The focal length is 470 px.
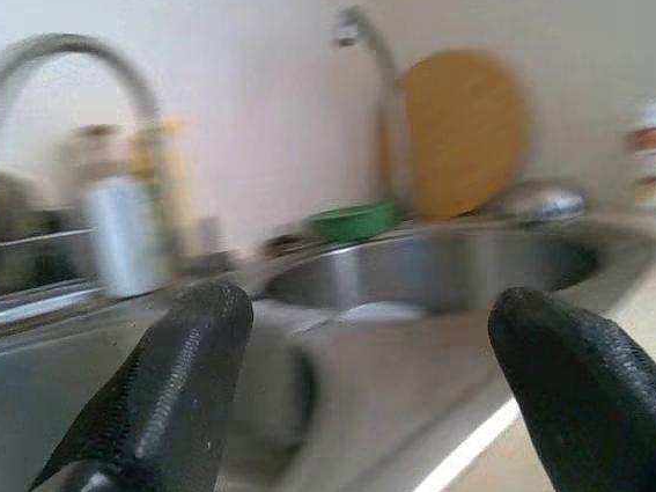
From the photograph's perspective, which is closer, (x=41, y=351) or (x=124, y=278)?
(x=41, y=351)

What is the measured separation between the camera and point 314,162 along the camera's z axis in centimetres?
82.3

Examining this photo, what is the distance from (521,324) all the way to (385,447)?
138 mm

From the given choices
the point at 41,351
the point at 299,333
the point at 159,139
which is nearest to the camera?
the point at 299,333

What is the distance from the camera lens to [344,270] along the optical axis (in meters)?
0.700

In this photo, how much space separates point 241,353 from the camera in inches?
3.86

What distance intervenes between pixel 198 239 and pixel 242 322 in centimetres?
59.0

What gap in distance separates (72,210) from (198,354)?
524 millimetres

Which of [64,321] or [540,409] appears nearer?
[540,409]

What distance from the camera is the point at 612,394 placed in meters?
0.064

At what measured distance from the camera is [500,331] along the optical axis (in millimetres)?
91

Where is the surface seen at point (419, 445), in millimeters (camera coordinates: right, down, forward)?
(39, 85, 199)

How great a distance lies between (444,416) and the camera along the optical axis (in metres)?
0.218

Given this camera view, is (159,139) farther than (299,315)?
Yes

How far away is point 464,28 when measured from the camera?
32.50 inches

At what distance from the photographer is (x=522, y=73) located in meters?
0.790

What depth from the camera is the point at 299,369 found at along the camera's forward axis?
343 mm

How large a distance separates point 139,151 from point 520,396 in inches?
22.49

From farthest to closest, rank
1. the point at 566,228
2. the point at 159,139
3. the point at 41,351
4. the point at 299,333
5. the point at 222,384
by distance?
1. the point at 566,228
2. the point at 159,139
3. the point at 41,351
4. the point at 299,333
5. the point at 222,384

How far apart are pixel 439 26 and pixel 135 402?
918 mm

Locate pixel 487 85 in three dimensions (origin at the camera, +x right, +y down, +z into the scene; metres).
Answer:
(0.277, -0.279, 0.811)

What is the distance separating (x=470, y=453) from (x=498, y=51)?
781 mm

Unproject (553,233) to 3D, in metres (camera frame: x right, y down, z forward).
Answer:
(0.298, -0.017, 0.612)
